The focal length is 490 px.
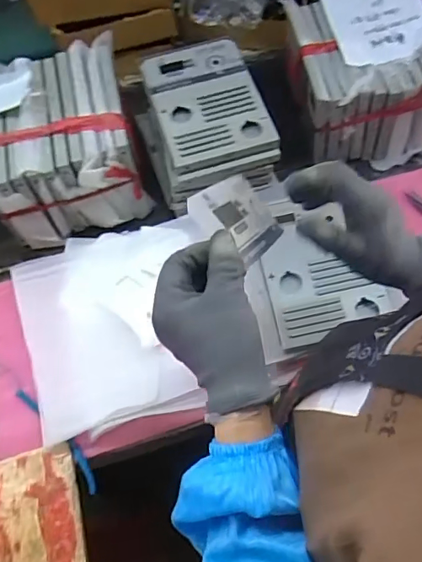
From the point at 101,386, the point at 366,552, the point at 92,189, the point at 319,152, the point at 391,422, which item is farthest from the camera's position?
the point at 319,152

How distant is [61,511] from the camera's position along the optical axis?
612 mm

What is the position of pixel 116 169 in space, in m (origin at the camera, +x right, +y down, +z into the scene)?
(-0.135, -0.160, 0.707)

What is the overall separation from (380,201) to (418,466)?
28.7 cm

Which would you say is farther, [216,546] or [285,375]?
[285,375]

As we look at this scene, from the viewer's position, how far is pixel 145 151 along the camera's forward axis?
2.636 feet

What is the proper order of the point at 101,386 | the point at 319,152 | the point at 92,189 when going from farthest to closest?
1. the point at 319,152
2. the point at 92,189
3. the point at 101,386

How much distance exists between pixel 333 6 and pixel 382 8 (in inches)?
3.04

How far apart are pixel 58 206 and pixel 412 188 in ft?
1.857

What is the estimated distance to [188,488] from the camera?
34.2 centimetres

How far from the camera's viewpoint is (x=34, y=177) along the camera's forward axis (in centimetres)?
66.3

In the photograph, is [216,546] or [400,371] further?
[216,546]

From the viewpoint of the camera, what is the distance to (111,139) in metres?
0.680

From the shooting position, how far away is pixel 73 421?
0.629 meters

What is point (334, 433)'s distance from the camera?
0.965ft

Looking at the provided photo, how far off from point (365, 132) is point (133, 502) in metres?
0.768

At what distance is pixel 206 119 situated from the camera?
70.7 centimetres

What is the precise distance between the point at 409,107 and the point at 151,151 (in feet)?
1.352

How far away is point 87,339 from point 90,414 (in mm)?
98

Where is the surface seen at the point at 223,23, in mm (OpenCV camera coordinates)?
(23, -471, 885)

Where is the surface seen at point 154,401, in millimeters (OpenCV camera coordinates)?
(-70, 148, 620)

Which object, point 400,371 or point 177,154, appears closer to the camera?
point 400,371

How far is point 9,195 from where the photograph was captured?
67.3 centimetres
